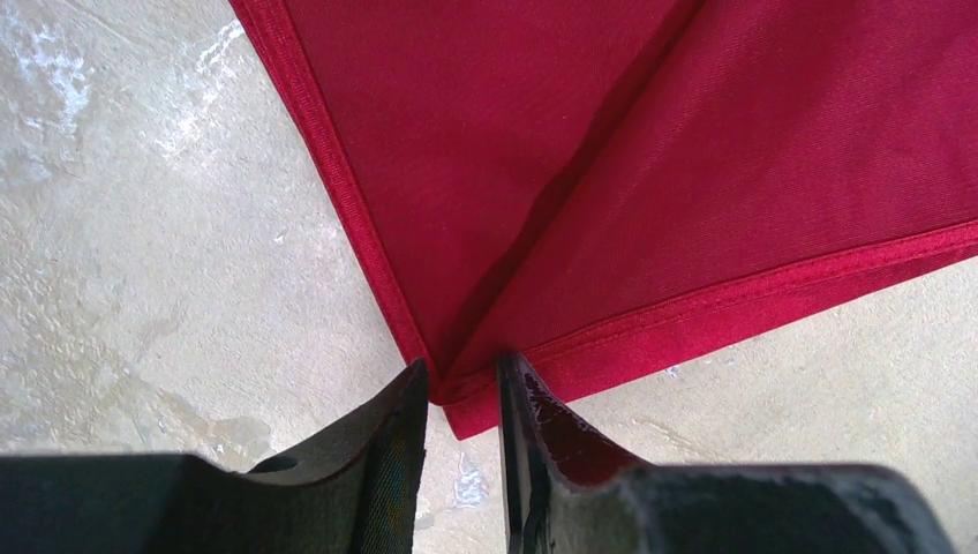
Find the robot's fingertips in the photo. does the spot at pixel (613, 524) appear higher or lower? Lower
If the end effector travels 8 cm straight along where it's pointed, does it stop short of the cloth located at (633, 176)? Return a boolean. False
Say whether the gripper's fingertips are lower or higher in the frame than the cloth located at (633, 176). Lower
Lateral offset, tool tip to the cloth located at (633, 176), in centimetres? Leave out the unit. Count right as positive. 4.6
